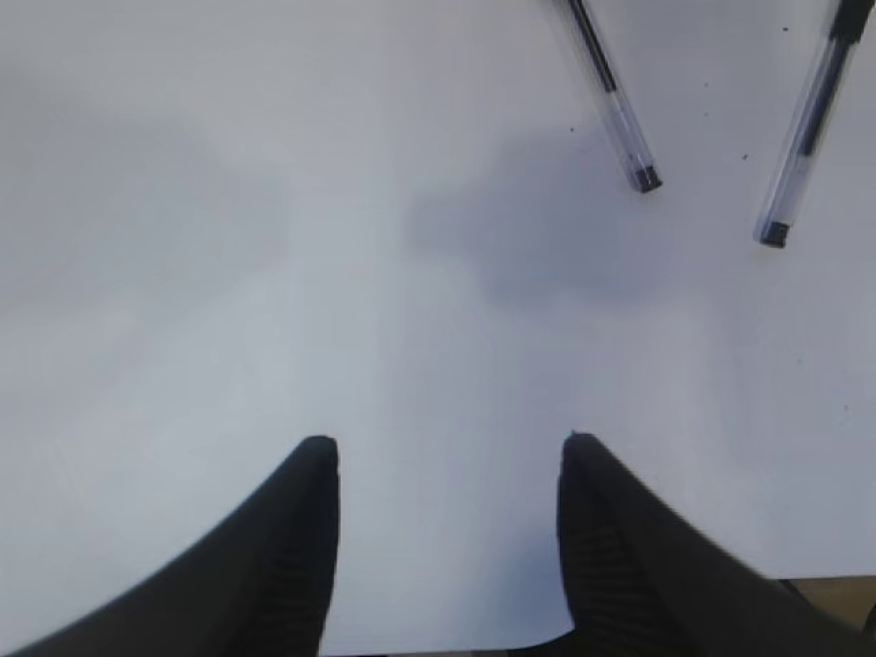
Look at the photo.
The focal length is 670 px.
[INFO] horizontal and vertical TCP correction for the pen at column 801, row 143: right 139 millimetres; up 37 millimetres
[INFO] forward reach from fingertips to the pen at column 801, row 143: 171 millimetres
